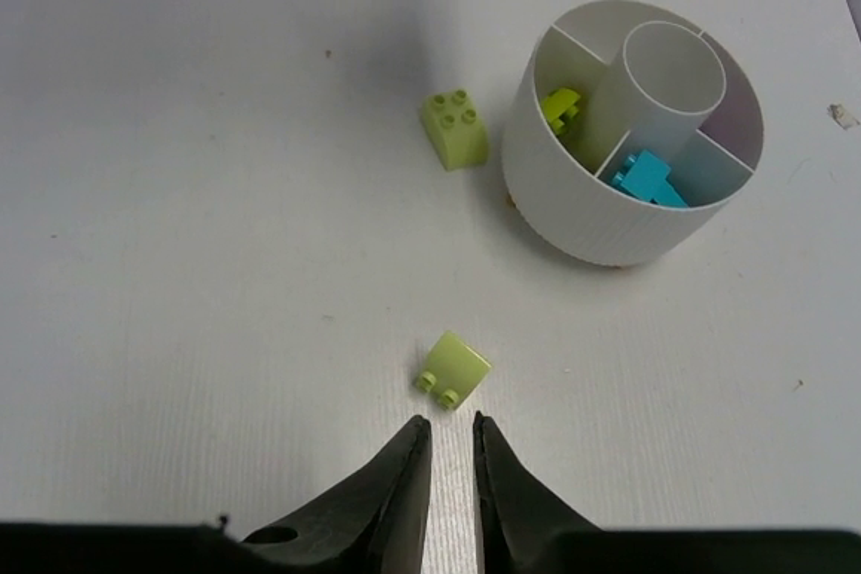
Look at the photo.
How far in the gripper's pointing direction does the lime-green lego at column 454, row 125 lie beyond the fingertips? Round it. Roughly 0.29 meters.
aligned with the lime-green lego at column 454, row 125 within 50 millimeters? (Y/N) N
